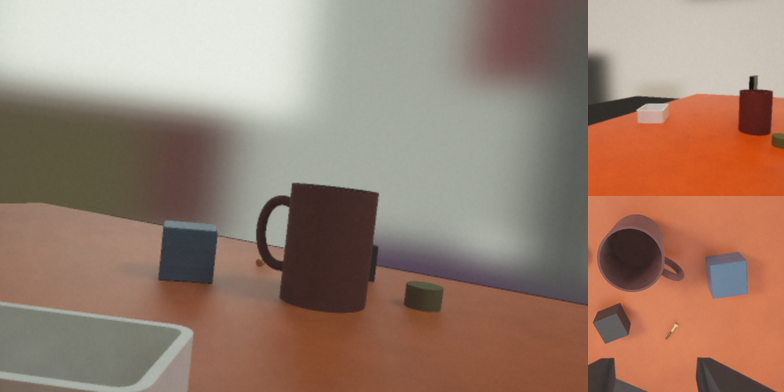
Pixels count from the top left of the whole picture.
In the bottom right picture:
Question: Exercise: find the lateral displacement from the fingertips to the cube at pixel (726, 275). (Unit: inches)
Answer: 4.0 inches to the right

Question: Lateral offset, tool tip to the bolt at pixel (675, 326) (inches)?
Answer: 1.2 inches to the right

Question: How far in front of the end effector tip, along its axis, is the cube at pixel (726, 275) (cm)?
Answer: ~29.7 centimeters

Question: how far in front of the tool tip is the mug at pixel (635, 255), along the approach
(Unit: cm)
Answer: ~34.7 centimeters

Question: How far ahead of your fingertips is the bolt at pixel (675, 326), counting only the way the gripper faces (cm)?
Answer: ~33.9 centimeters

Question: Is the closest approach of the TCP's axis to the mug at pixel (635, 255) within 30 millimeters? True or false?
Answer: false

